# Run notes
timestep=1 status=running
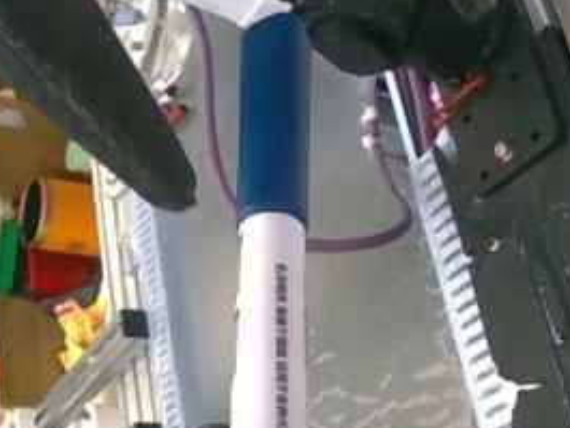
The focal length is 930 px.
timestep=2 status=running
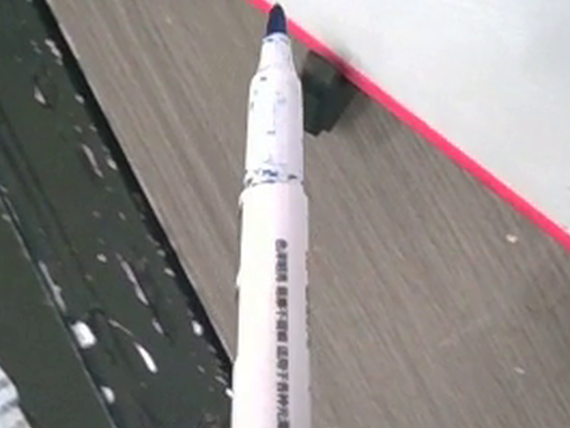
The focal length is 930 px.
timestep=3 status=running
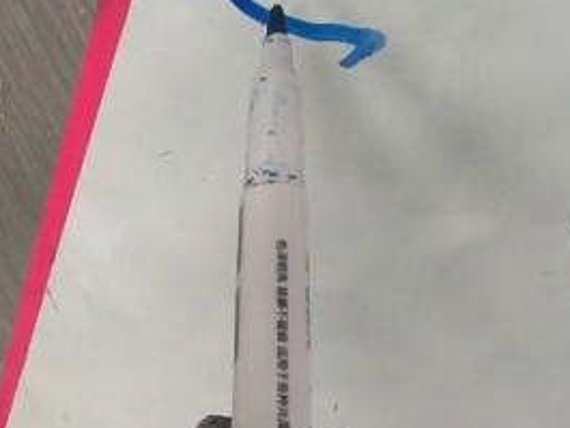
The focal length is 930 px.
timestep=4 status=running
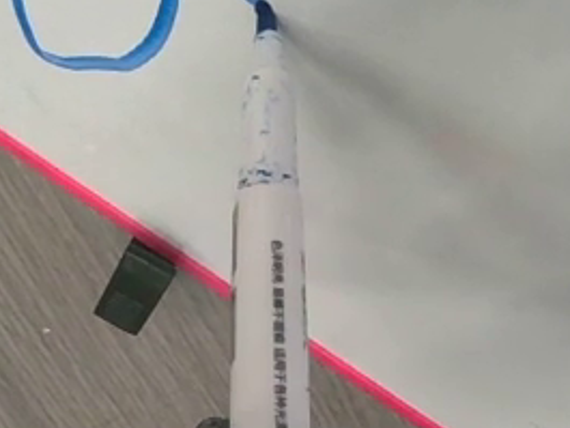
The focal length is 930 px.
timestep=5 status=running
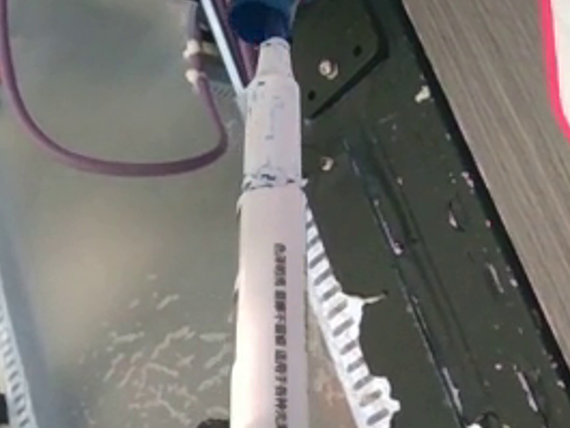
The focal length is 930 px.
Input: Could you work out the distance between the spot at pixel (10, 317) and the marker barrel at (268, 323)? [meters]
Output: 0.749
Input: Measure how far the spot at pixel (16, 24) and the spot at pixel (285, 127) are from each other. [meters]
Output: 0.758
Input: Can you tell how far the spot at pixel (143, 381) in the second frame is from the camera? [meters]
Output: 0.410
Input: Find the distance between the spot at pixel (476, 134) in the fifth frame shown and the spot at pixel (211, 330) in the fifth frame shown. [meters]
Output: 0.230
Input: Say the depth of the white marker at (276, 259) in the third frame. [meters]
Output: 0.127
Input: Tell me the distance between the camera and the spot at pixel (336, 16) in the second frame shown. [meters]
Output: 0.328
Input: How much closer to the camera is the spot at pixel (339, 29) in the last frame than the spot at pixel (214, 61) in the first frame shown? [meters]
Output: 0.314
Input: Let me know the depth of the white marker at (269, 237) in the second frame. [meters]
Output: 0.130
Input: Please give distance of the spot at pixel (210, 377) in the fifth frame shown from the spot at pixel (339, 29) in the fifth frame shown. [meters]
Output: 0.236
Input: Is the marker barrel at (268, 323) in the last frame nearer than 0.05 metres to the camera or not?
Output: no
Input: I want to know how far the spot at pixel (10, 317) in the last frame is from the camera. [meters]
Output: 0.825
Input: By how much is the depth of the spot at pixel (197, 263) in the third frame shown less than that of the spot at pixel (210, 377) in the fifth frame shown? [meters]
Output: 0.388
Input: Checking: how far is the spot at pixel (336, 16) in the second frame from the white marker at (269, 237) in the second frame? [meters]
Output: 0.211
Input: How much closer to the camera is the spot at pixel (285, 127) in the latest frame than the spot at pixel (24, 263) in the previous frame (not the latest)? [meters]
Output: 0.126
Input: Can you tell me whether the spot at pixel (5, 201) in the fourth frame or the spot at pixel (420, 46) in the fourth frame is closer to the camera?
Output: spot at pixel (420, 46) in the fourth frame
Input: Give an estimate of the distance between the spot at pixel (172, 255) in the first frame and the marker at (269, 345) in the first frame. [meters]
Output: 0.762
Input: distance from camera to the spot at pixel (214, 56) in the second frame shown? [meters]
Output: 0.394
